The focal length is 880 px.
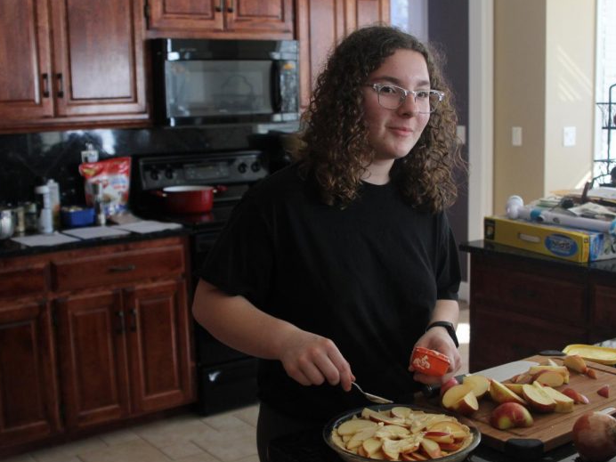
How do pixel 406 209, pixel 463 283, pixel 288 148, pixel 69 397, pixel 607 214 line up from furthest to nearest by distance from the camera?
pixel 463 283 → pixel 288 148 → pixel 69 397 → pixel 607 214 → pixel 406 209

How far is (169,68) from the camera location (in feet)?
13.0

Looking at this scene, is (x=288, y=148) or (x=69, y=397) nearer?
(x=69, y=397)

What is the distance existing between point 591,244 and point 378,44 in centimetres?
148

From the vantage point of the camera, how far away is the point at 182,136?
14.6ft

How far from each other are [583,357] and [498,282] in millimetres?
1310

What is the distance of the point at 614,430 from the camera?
1303 millimetres

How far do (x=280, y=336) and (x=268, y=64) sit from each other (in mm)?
2877

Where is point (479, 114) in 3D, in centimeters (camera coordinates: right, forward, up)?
(106, 544, 72)

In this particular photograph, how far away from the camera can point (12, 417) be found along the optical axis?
11.6 feet

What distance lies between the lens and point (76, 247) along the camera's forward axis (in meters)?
3.58

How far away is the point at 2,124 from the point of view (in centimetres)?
364

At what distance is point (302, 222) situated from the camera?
165cm

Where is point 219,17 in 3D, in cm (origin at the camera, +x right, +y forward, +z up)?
(-41, 409, 99)

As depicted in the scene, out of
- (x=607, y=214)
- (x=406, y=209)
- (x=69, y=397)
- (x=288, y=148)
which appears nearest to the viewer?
(x=406, y=209)

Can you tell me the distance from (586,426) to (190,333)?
2.78 m

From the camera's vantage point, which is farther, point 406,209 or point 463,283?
point 463,283

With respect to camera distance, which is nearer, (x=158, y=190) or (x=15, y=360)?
(x=15, y=360)

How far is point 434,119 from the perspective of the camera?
5.98ft

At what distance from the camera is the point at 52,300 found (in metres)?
3.55

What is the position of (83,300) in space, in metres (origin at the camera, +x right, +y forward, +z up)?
(-0.92, 3.62, -0.28)

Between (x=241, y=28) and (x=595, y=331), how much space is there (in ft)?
7.32

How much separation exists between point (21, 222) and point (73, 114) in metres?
0.53
